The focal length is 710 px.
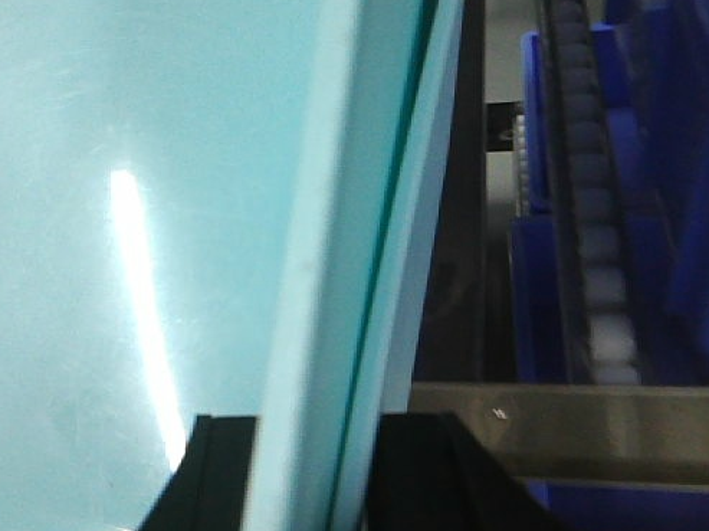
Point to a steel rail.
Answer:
(610, 435)

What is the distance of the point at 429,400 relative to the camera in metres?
0.351

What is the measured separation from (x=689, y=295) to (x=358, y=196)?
1.095 ft

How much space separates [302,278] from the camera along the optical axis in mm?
82

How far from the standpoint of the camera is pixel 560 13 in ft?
2.049

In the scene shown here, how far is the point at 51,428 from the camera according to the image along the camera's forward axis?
0.190m

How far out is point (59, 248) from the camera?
19.8 centimetres

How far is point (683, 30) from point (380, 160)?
287mm

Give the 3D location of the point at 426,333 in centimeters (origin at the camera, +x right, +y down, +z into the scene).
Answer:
(3.8, 3.6, 37.8)

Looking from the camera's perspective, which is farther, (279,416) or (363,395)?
(363,395)

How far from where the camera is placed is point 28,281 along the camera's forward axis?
0.660ft

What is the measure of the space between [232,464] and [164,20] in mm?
147

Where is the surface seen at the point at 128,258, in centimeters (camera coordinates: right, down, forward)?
(-6.1, -0.2, 18.8)

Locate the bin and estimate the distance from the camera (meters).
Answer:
[49, 233], 0.200 meters

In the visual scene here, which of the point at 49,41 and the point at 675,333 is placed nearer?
the point at 49,41

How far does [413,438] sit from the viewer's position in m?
0.100

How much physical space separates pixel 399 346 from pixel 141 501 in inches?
3.72

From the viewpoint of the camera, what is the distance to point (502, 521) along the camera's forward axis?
0.262 ft

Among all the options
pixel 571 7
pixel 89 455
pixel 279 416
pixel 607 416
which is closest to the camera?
pixel 279 416
